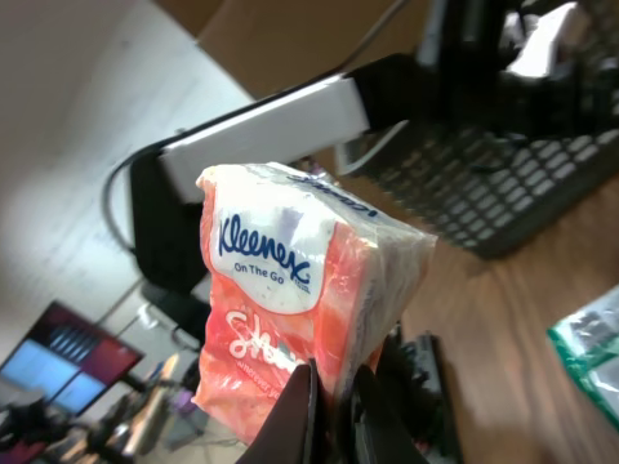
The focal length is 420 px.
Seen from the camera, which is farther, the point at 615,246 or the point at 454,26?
the point at 615,246

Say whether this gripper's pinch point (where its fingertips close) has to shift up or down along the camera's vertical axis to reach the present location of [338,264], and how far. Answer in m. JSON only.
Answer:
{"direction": "up", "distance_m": 0.028}

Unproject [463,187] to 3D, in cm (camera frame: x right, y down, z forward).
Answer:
(22.4, -6.4, 59.1)

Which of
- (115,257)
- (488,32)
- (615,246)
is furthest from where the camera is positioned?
(115,257)

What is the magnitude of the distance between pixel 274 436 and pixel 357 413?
0.020 m

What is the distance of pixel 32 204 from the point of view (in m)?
3.198

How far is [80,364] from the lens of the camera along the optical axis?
1.658m

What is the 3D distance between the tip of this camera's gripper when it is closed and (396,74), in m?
0.326

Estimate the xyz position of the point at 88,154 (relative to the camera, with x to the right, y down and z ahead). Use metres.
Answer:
(-1.530, -0.543, 2.990)

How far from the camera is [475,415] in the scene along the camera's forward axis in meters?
0.498

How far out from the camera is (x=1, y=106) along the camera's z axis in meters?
2.888

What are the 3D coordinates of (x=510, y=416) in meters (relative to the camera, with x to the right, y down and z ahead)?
(0.229, 0.211, 0.461)

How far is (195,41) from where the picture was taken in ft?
3.008

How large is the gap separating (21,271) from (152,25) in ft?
7.377

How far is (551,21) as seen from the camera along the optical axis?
1.288 ft

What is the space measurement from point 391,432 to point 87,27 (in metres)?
3.203

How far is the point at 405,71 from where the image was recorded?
14.32 inches

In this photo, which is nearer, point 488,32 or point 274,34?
point 488,32

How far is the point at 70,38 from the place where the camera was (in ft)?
8.785

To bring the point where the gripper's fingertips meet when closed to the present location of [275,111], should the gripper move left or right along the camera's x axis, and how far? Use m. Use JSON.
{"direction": "left", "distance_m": 0.035}

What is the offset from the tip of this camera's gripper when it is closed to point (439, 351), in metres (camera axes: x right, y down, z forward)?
(0.191, 0.146, 0.526)

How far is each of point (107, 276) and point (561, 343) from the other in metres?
3.513

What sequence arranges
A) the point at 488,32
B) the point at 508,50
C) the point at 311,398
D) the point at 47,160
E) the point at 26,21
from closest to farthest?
the point at 311,398 → the point at 488,32 → the point at 508,50 → the point at 26,21 → the point at 47,160

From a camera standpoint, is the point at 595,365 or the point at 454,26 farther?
the point at 595,365

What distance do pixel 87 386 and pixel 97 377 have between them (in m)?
0.067

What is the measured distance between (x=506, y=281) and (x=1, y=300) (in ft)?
13.628

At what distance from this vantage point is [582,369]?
0.416 metres
